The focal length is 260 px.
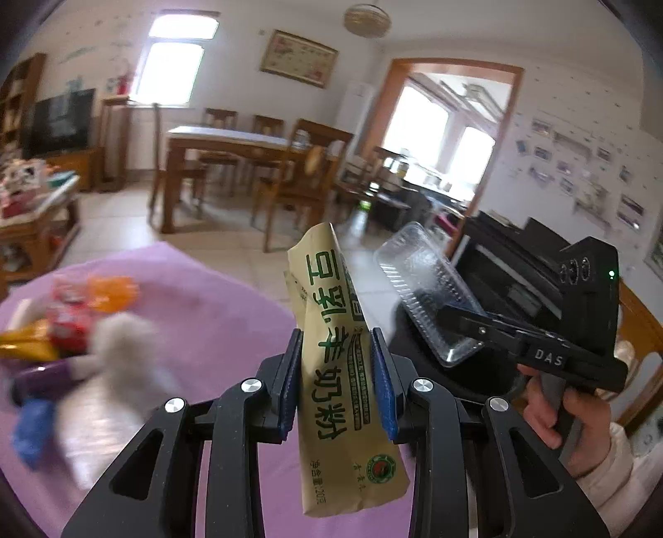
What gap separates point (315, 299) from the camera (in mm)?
116

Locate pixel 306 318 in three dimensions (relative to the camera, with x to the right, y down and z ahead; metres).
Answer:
(-0.012, 0.019, 0.115)

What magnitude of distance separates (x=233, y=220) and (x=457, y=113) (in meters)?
4.34

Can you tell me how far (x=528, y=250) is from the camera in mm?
1443

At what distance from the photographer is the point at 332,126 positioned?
129.60 inches

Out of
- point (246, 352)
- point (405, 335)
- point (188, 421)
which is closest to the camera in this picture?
point (188, 421)

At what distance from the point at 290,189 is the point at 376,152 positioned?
1.44m

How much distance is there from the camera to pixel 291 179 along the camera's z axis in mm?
1847

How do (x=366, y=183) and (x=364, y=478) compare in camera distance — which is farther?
(x=366, y=183)

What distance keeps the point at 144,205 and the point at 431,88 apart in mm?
4432

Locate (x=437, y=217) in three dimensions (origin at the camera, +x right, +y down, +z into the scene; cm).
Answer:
(125.1, -71.2, 283.9)

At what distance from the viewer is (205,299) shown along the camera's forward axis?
31.3cm

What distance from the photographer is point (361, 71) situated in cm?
289.9

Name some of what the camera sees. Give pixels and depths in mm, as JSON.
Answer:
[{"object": "tan packet", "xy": [339, 373], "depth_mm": 101}]

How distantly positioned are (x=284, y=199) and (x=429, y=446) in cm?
191.2

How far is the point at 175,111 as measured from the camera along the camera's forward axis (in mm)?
2237

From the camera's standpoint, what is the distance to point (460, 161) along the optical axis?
152.80 inches

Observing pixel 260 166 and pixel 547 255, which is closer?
pixel 547 255
